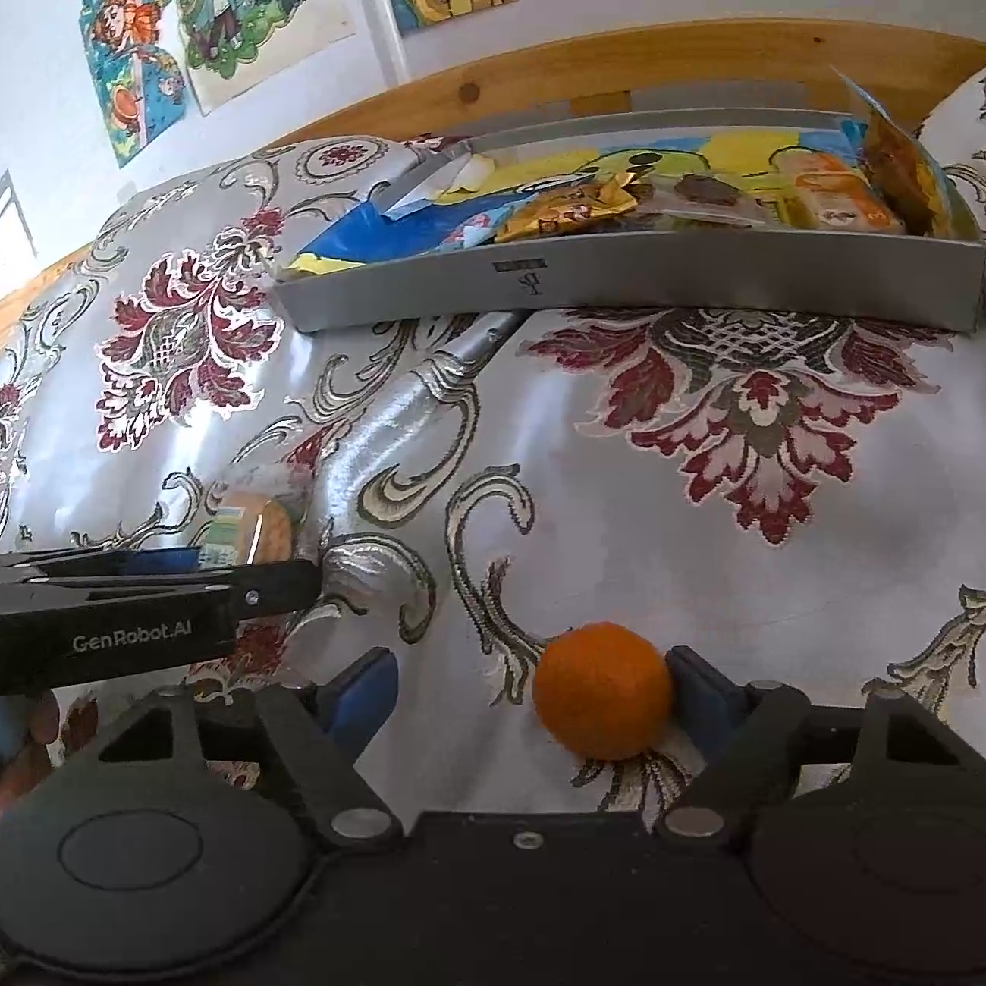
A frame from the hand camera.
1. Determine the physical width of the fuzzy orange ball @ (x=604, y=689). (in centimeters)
3.3 centimeters
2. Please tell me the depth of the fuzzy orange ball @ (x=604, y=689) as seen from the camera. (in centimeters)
12.2 centimeters
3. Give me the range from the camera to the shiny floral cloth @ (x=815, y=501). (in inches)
6.2 inches
